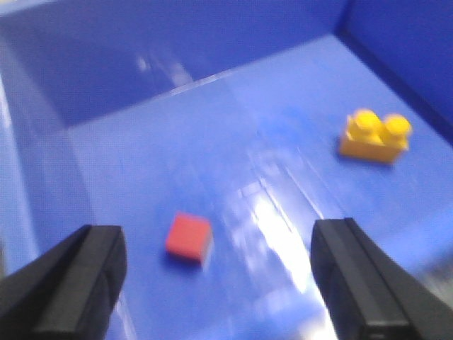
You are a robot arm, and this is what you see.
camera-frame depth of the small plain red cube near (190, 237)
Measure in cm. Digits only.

32.1

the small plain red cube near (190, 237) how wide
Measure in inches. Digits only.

1.5

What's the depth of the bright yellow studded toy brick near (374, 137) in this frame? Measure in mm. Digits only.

371

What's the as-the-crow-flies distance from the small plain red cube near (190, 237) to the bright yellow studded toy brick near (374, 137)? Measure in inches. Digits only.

8.7

